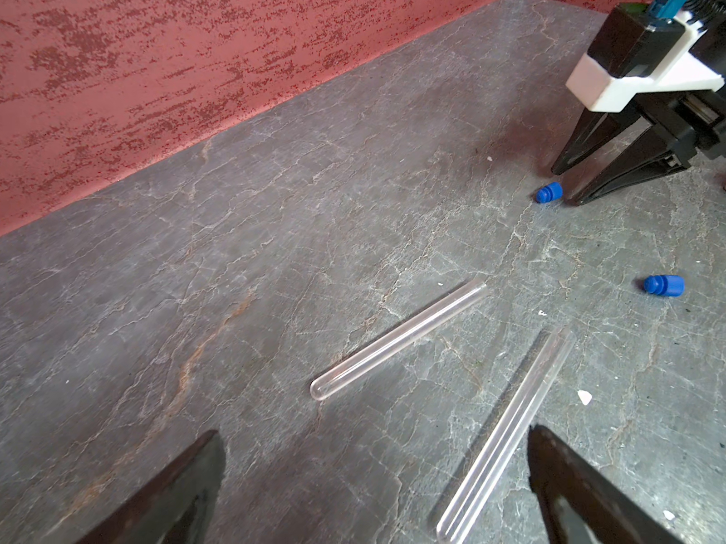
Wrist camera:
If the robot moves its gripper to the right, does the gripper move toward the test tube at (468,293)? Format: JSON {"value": true}
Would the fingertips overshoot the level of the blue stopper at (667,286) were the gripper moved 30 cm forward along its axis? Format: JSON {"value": true}
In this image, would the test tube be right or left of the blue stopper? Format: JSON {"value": "left"}
